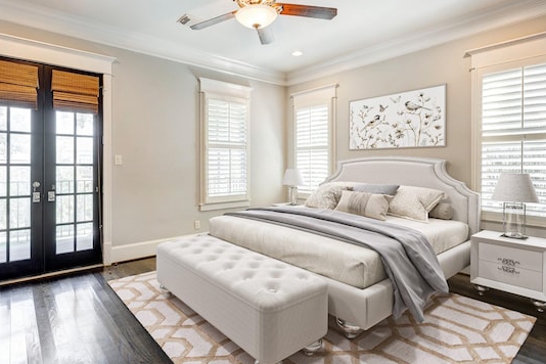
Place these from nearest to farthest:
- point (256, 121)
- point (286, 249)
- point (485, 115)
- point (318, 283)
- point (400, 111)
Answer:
point (318, 283), point (286, 249), point (485, 115), point (400, 111), point (256, 121)

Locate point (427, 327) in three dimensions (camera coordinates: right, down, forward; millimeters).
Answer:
(1162, 1093, 2486)

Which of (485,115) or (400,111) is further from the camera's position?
(400,111)

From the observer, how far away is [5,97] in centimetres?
304

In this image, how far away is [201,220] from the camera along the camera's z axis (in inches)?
185

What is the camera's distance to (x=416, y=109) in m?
4.07

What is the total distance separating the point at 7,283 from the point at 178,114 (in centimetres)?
272

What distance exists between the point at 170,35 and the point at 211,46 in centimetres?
60

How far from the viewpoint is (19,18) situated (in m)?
3.08

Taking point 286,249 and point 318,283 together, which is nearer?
point 318,283

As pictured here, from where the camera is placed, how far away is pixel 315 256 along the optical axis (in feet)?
7.81

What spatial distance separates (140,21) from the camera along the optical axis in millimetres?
3479

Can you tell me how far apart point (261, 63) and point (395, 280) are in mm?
4019

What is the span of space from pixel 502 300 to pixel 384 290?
165 cm

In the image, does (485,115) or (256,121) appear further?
(256,121)

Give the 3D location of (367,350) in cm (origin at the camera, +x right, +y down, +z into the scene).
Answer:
(62, 111, 217)

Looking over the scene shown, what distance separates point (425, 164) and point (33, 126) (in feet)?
14.8

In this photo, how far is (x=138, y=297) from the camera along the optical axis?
292 cm

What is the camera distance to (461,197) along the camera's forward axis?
3.61 m

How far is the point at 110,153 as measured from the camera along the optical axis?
3748mm

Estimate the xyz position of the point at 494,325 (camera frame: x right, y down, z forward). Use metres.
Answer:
(1.69, 1.10, 2.55)

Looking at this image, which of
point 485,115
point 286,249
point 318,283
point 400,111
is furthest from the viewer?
point 400,111

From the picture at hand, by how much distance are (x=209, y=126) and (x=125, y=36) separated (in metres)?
1.60
